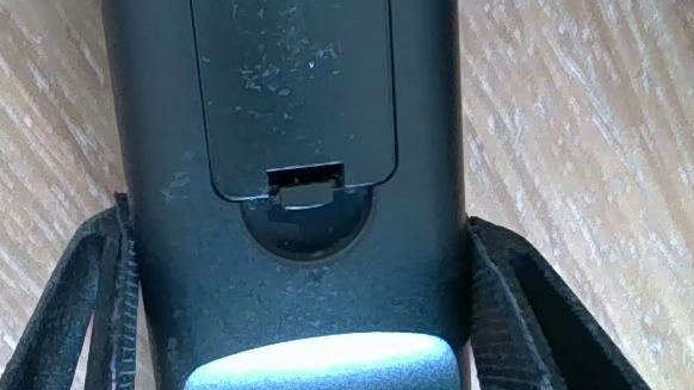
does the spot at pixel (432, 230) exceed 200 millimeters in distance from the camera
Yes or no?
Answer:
No
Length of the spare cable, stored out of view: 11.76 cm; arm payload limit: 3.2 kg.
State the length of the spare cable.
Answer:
11.76 cm
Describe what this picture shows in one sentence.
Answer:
A close-up of the back of a dark handheld device, apparently a remote control, between two black gripper fingers above a light wood-grain surface.
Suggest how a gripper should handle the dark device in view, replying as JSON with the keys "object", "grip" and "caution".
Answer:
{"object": "dark remote control", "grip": "hold it by its two long sides with gentle, even pressure", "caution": "avoid pushing on the cover latch so the cover stays closed"}
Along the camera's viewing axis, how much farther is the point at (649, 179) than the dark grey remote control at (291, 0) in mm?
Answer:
Approximately 55 millimeters
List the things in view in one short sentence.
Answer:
There is a dark remote control, two black gripper fingers and a wood-grain surface.
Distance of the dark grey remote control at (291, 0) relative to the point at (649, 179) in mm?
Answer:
Approximately 85 millimeters
